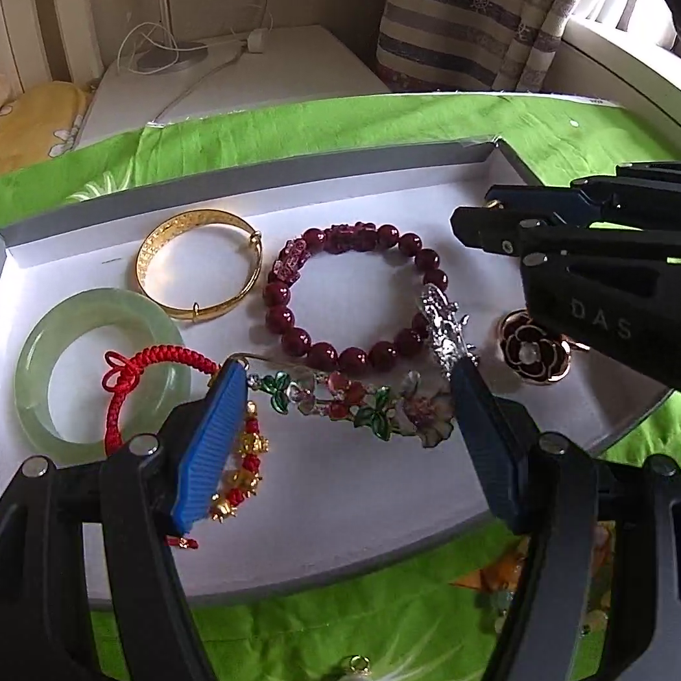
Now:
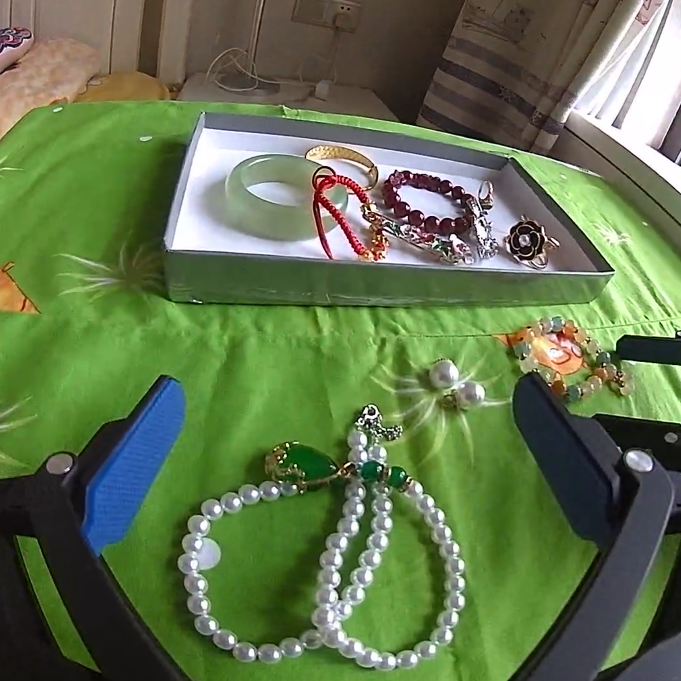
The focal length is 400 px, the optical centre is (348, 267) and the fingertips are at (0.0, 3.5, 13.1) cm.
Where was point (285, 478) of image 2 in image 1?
out of view
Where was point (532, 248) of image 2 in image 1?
[544, 366]
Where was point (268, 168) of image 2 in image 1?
[74, 316]
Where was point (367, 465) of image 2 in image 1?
out of view
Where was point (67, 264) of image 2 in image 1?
out of view
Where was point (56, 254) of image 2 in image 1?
out of view
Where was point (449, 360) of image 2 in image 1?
[365, 657]
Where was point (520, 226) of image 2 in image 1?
[521, 327]
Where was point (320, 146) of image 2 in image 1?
[168, 221]
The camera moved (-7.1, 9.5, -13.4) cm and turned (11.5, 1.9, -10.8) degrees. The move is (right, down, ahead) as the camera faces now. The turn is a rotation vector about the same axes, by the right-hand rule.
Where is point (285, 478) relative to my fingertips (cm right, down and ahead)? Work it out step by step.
Match in image 1: out of view, so can't triangulate
Depth ≈ 12.3 cm
Right of the camera ≈ -2.2 cm
Down from the camera ≈ 7.3 cm
From the fingertips = (right, down, depth) − fingertips = (-2.2, 7.3, 12.3) − (0.0, 3.5, 13.1) = (-2.2, 3.8, -0.8) cm
Between the fingers? no
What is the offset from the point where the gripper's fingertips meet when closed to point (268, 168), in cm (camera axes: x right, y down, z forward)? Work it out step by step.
Match in image 1: (74, 316)
Lens distortion: too large to triangulate
Depth ≈ 26.4 cm
Right of the camera ≈ -5.5 cm
Down from the camera ≈ -6.8 cm
From the fingertips = (right, down, depth) − fingertips = (-5.5, -6.8, 26.4) − (0.0, 3.5, 13.1) = (-5.5, -10.3, 13.3) cm
Between the fingers? no
